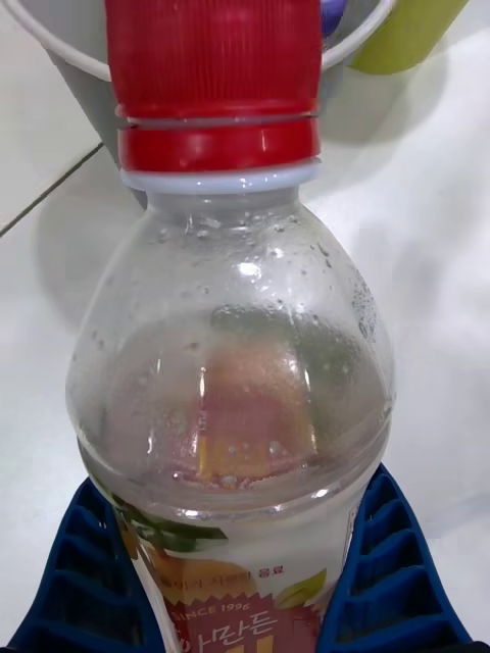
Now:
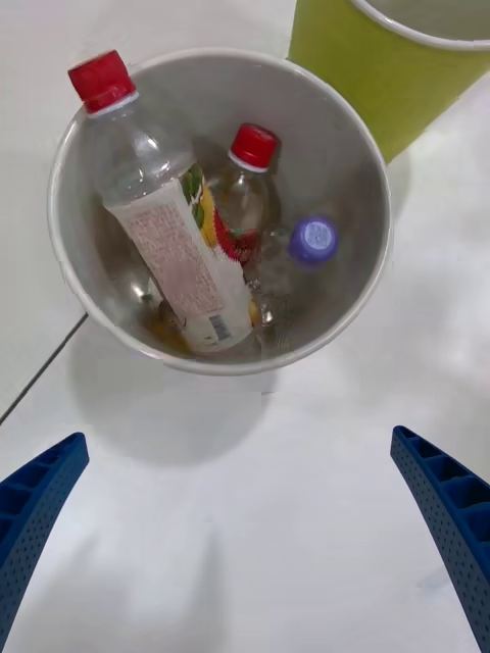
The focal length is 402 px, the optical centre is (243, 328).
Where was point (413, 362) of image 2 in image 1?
[431, 271]
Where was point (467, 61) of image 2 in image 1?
out of view
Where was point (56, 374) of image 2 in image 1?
[23, 231]
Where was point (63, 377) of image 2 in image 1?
[30, 235]
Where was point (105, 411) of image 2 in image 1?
[70, 277]
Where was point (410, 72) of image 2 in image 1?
out of view
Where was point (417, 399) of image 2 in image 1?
[431, 312]
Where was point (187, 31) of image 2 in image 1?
out of view
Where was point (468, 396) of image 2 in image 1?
out of view
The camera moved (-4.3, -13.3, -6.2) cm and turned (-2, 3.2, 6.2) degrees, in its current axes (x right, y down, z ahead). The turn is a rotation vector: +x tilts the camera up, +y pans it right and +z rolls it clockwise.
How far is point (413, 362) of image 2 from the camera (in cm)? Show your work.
In image 1: (431, 271)
Lens distortion: small
With the camera's turn undone = (431, 271) rotated by (2, -3.2, -6.2) degrees = (398, 240)
Parallax in y = 240 - 362 = -122 px
Pixels from centre = 240 - 328 = -88 px
Depth = (focal length * move down - pixels from centre * move ahead) / parallax = (402 * (-13.3) - (-88) * (-6.2)) / (-122) = (-5346.6 - 545.6) / (-122) = -5892.2 / (-122) = 48.3 cm
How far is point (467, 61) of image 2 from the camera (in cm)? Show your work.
In image 1: out of view, so can't triangulate
Depth ≈ 27.8 cm
